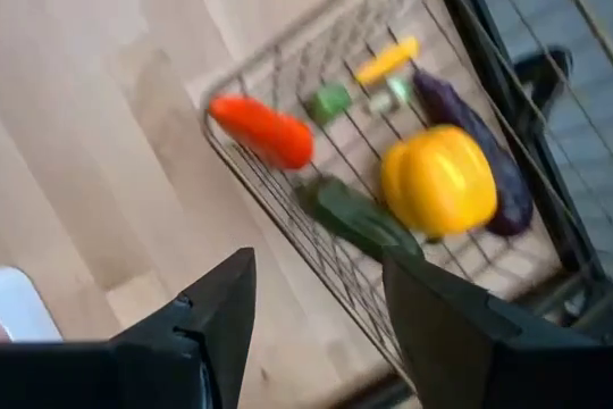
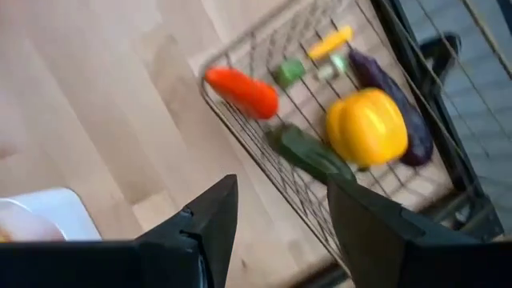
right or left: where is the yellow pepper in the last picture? Right
